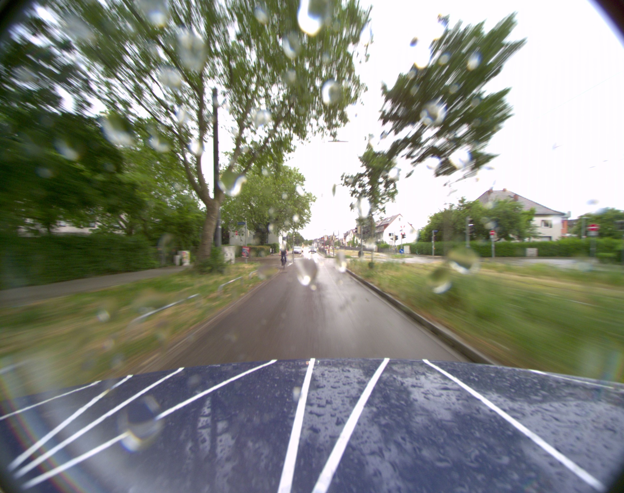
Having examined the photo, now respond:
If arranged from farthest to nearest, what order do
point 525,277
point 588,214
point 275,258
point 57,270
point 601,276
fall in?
point 588,214 → point 275,258 → point 525,277 → point 601,276 → point 57,270

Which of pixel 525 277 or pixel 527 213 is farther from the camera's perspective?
pixel 527 213

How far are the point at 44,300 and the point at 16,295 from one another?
1.69 m

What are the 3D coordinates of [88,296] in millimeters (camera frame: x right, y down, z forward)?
(-6782, 1433, 6607)

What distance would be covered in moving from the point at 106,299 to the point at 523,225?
38.9 meters

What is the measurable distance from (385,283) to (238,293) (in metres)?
5.10

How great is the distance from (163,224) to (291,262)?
11.5 metres

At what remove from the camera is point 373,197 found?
37.2 feet

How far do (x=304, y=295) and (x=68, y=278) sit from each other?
9011 mm

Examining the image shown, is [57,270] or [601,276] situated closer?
[57,270]

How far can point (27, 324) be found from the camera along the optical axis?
4.09m

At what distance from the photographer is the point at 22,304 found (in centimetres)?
559

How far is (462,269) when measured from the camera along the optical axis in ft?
46.6

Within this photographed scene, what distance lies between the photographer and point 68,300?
610 centimetres

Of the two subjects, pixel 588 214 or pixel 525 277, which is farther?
pixel 588 214

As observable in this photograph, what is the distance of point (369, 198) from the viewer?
11247 millimetres

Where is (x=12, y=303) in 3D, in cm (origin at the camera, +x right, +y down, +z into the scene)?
(-779, 141, 568)

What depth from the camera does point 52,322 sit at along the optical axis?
179 inches

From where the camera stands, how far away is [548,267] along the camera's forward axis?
11862 mm

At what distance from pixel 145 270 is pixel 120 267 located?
1762 millimetres

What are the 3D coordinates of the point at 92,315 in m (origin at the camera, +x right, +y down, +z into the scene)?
(-5.04, 1.51, 5.01)

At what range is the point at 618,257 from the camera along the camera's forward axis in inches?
562

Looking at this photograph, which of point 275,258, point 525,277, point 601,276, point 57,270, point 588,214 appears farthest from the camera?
point 588,214
